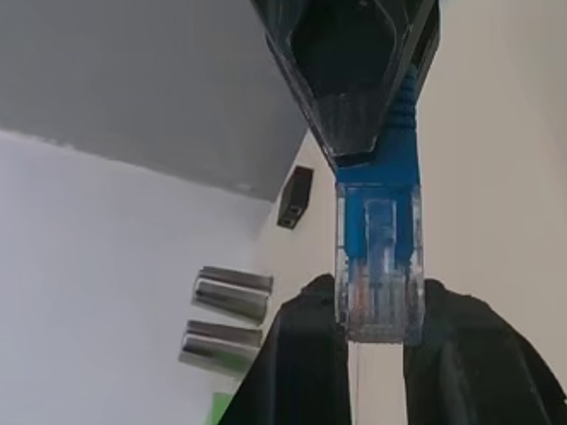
What's the front-to-back distance from the spot at pixel (386, 198) to the spot at pixel (268, 275), relative to the camera in cm? Digits only.

62.3

What's the front-to-back distance from the spot at pixel (461, 323) to the spot at pixel (180, 359), relative to the camera in cm? Digits only.

58.7

Checking: how far is the spot at pixel (309, 347) from my camera right now in cm? Digits only.

7.8

Looking at this photo, what's the depth of the spot at pixel (373, 302) in cm? Digits only.

8.1

How far away from the viewer does the spot at pixel (395, 241) sit in cm? Digits only.

8.3

